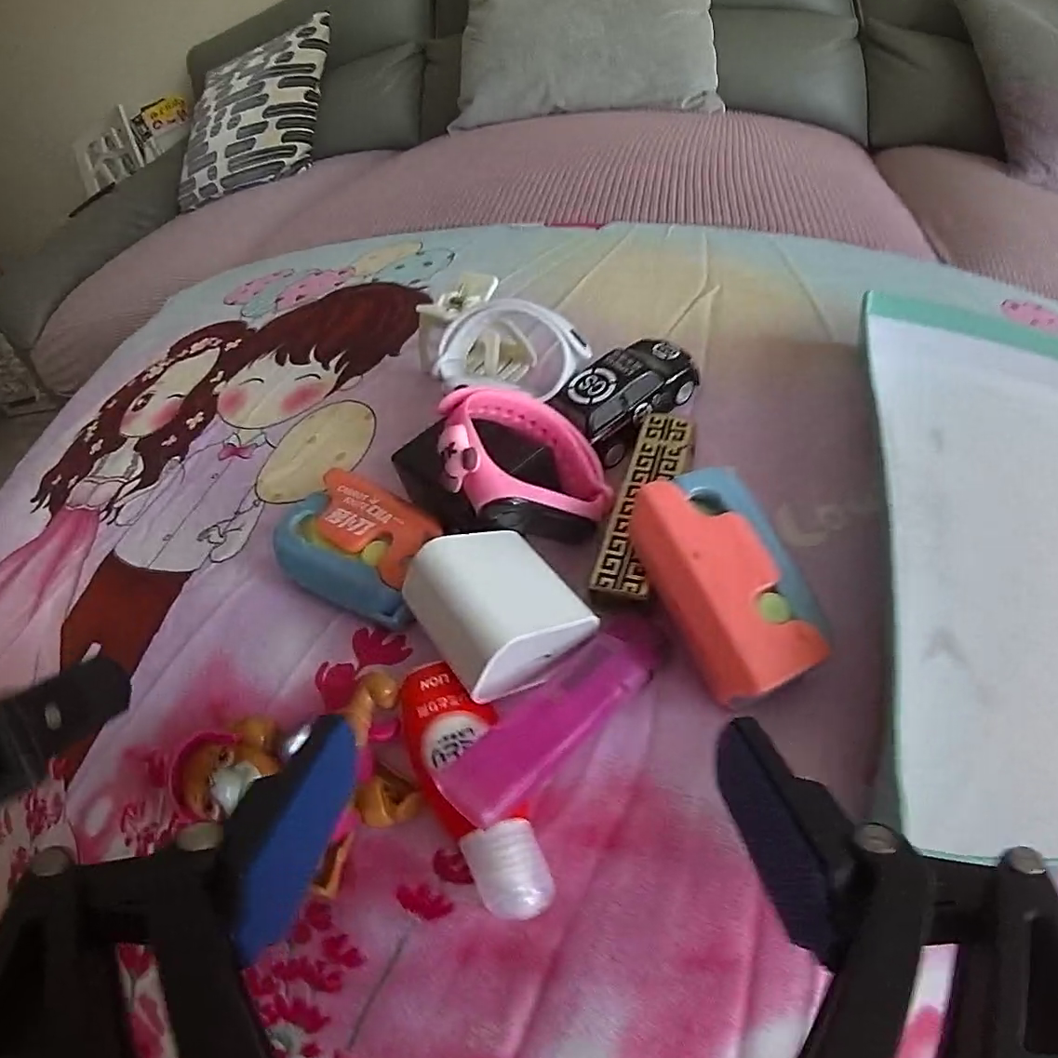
Input: Would it be a mistake to describe the black toy car as being to the left of the red tube in this photo?
Output: Yes.
Input: If this photo were rotated a quarter turn clockwise, would the red tube end up above or below the black toy car?
Output: Above.
Input: To lose sight of the coral-and-blue case seen at (727, 582) as quickly as possible by panning, which way should the camera go, left or right?
Output: Left.
Input: Of the two ends of the x-interval covering the blue-and-orange toy and the gold-patterned bar, which, right or left, is set by the blue-and-orange toy?
Output: Left.
Input: Is the claim 'the blue-and-orange toy is not on the right side of the photo' correct?
Output: Yes.
